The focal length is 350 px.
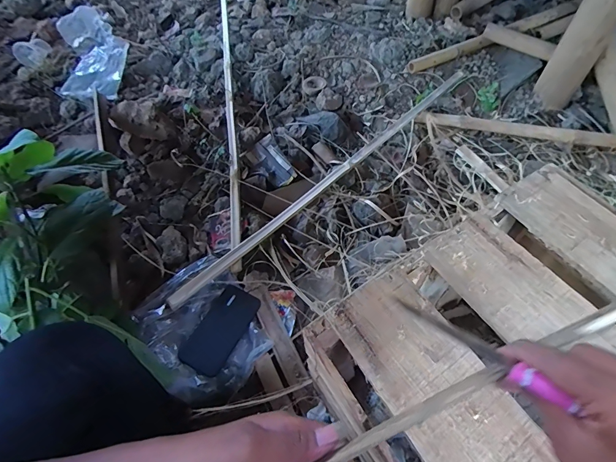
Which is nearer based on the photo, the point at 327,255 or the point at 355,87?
the point at 327,255

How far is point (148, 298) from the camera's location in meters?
0.673

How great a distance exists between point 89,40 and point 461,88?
1.089 metres

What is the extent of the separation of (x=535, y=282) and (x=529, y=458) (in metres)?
0.152

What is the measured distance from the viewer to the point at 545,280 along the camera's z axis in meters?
0.339

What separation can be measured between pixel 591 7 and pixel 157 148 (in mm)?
1055

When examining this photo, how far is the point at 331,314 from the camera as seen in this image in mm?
332

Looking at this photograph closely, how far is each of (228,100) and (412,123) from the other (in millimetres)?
485

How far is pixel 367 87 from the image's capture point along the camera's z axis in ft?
3.257

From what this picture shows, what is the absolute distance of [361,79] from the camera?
1.006 metres

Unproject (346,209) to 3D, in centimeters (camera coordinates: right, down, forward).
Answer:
(8.8, -4.9, 79.8)

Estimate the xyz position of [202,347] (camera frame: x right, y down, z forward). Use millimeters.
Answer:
(-185, 205, 633)

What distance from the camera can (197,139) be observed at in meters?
0.905

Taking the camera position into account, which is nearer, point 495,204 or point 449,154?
point 495,204

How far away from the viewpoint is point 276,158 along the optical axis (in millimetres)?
862

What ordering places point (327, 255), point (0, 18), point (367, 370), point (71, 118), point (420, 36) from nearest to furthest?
point (367, 370) → point (327, 255) → point (71, 118) → point (420, 36) → point (0, 18)

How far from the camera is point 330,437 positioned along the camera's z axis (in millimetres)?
254

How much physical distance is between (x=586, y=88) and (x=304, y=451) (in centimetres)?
122.0

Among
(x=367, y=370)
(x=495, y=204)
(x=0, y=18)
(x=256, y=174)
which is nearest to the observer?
(x=367, y=370)

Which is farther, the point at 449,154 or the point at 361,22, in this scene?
the point at 361,22

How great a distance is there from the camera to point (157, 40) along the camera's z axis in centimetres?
109.0

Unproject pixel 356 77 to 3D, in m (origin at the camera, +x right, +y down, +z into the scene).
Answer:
(0.142, -0.449, 1.010)

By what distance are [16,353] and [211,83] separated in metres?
0.802
